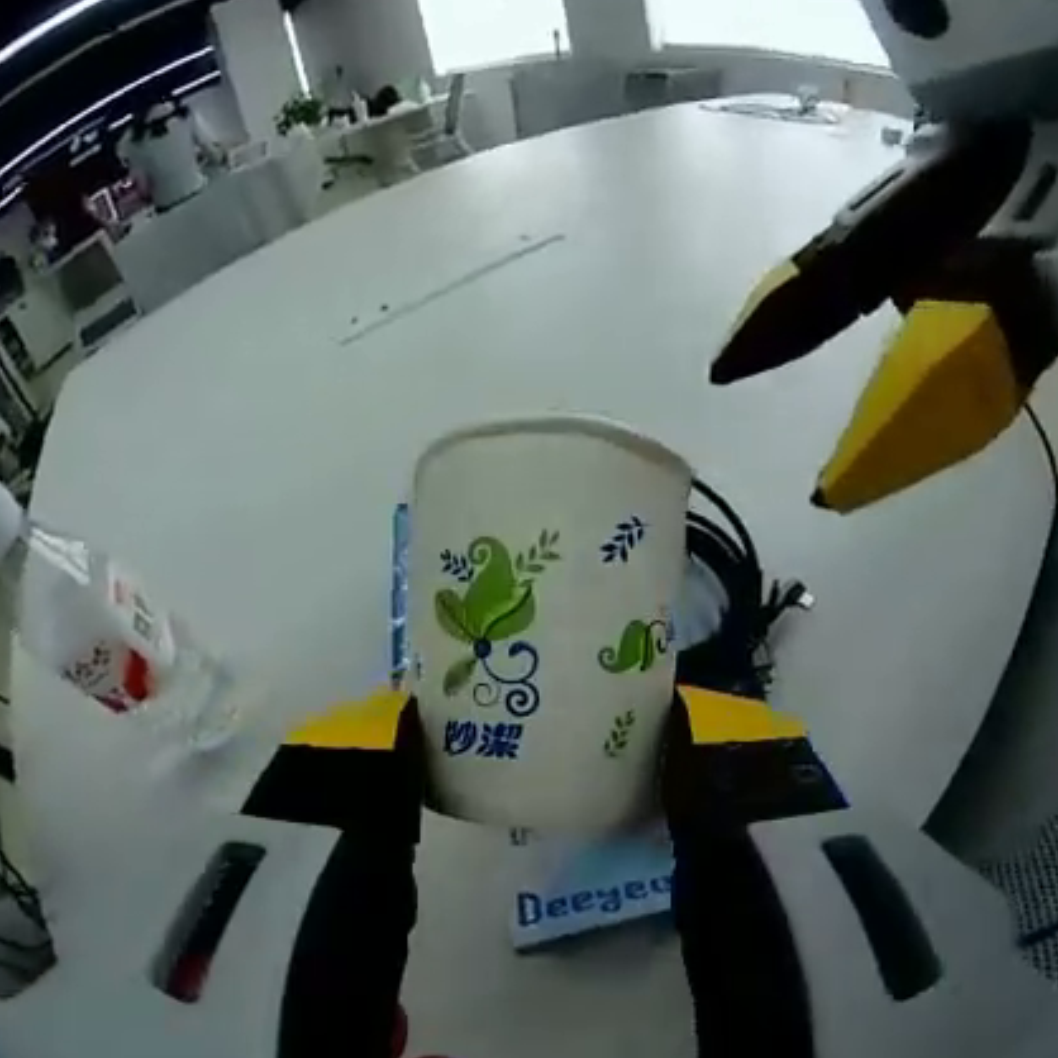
Set the gripper width for the white paper cup located at [550, 616]: how wide is it? [cm]

~5.6 cm

Checking: how far is the white round table located at [479, 342] from the white paper cup located at [550, 616]? [cm]

~38.0 cm

Please identify which of the white paper cup located at [550, 616] and the white round table located at [479, 342] is nearest the camera.

the white paper cup

